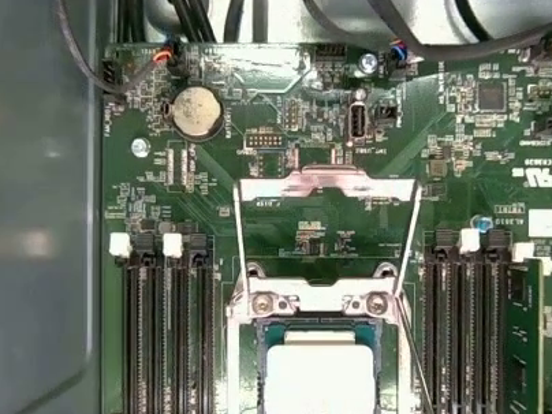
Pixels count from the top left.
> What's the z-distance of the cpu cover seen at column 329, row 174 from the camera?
It's about 8.8in away.
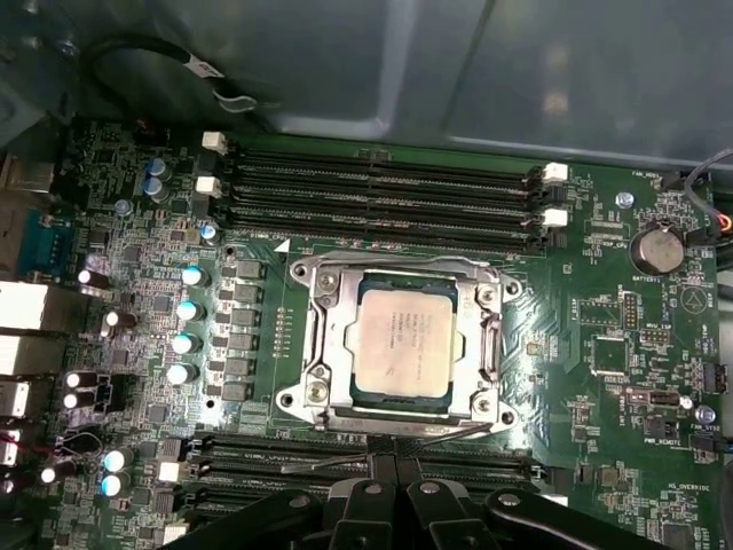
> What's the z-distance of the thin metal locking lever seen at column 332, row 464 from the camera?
It's about 7.3in away.
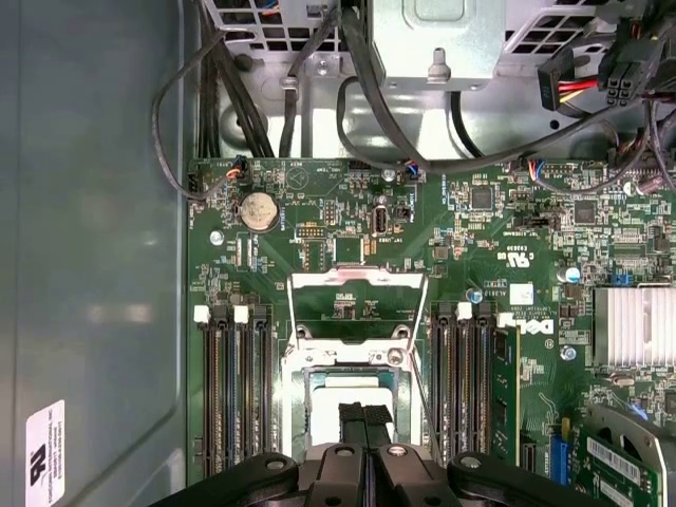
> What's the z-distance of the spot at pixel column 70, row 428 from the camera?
It's about 5.2in away.
